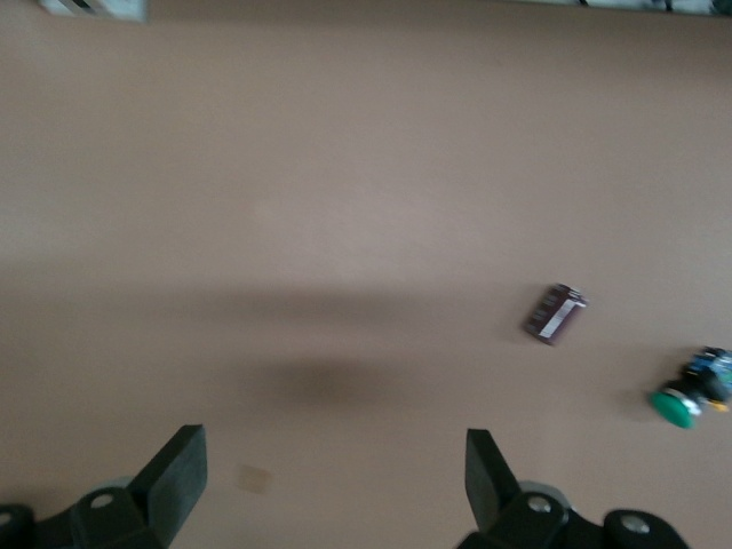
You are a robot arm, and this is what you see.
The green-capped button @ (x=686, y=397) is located 15 in from the end effector's fingertips.
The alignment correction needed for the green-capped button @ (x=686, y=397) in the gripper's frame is 12 in right and 3 in down.
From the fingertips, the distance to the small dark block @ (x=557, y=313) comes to 11 in.
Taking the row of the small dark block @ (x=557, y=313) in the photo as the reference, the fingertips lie below it.
